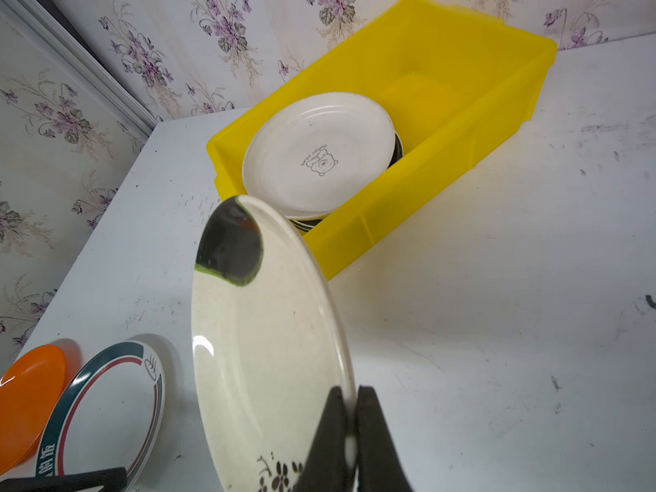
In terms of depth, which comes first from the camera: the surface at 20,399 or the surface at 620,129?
surface at 620,129
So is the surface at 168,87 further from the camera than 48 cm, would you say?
Yes
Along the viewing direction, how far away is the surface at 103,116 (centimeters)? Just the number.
65.7
